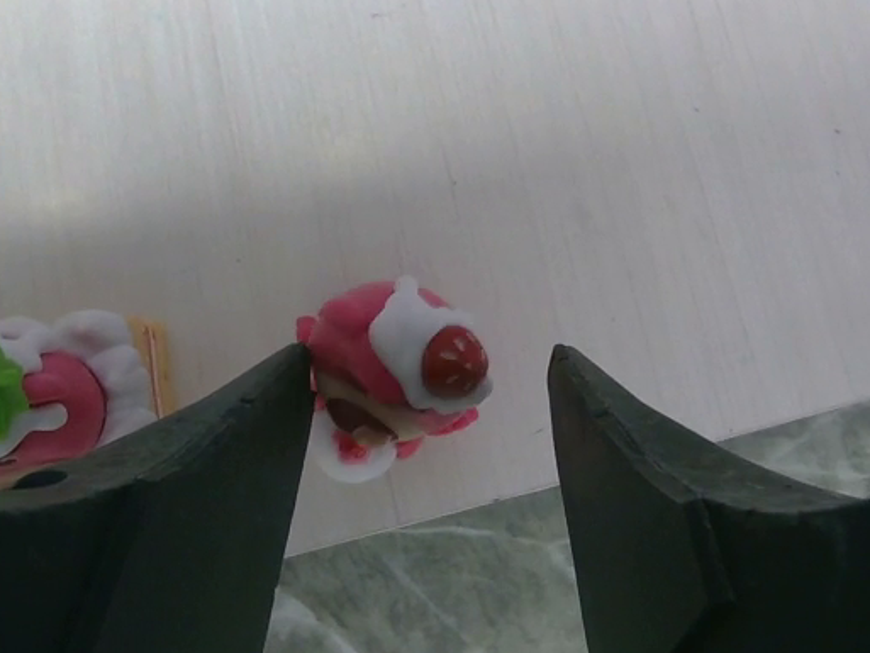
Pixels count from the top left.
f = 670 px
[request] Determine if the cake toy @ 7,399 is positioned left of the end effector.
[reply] Yes
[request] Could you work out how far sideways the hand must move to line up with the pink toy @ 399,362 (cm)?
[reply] 0.5 to the left
